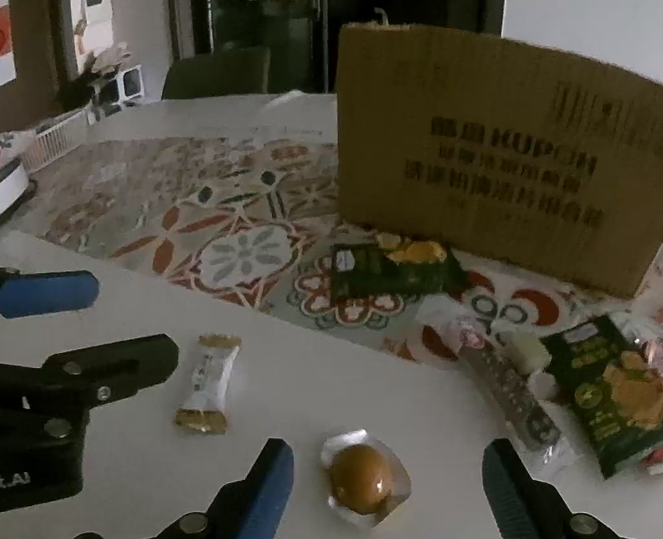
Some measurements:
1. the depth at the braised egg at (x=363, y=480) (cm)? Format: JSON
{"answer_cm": 13.3}
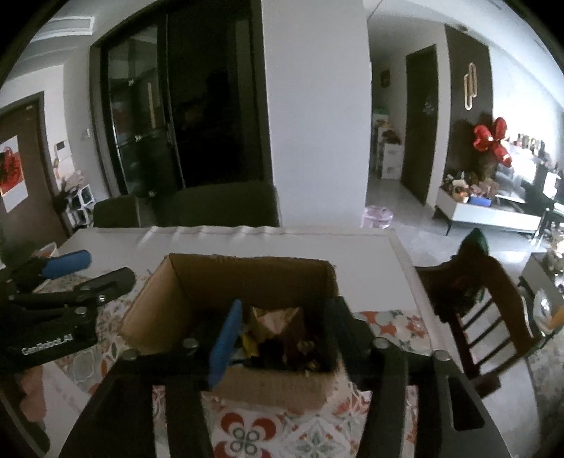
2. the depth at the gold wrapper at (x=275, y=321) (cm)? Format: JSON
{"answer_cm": 29.5}
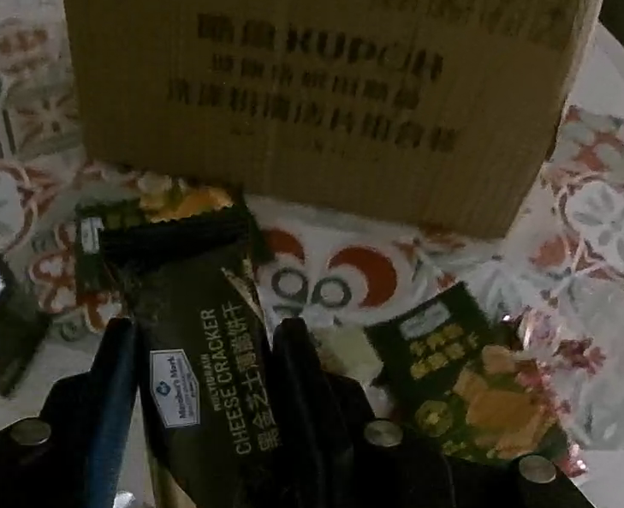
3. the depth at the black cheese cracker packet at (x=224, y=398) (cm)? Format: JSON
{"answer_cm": 10.5}
